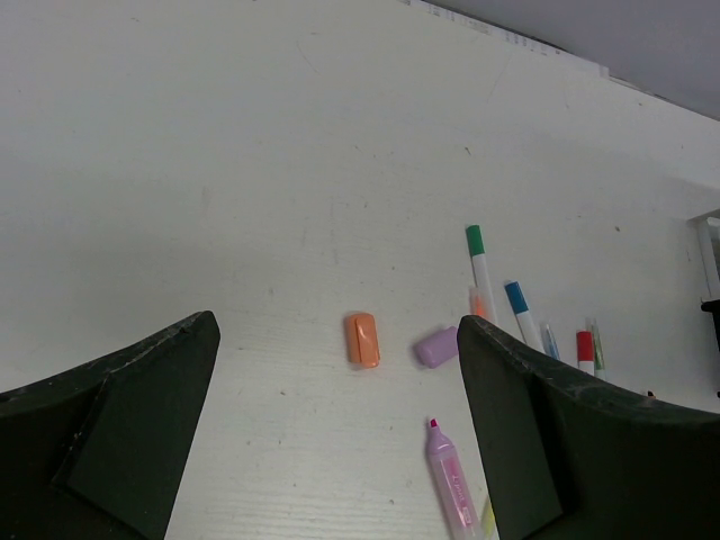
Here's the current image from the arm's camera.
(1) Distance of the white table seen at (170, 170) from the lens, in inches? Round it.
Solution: Roughly 14 in.
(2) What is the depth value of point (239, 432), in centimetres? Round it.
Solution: Roughly 32 cm.
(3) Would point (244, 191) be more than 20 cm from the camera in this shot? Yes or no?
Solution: Yes.
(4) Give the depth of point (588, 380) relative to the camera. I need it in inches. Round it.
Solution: Roughly 4 in.
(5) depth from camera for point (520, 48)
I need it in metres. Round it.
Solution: Roughly 0.54 m.
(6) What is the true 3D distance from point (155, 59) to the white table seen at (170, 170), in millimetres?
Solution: Roughly 107 mm.
